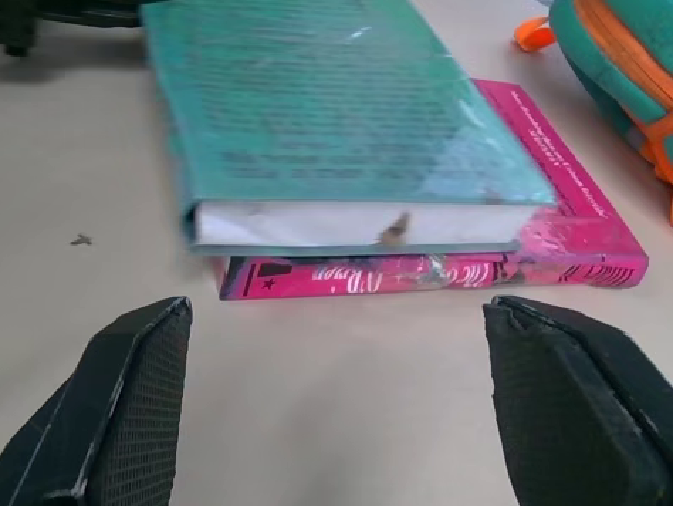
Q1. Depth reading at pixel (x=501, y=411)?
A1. 9.6 cm

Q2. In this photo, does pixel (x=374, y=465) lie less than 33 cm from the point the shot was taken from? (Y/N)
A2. Y

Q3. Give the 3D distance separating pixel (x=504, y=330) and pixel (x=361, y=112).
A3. 16.2 cm

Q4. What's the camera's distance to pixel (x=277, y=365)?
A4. 20.5 cm

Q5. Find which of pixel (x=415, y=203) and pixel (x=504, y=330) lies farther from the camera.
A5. pixel (x=415, y=203)

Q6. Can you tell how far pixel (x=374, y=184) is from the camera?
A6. 20.7 cm

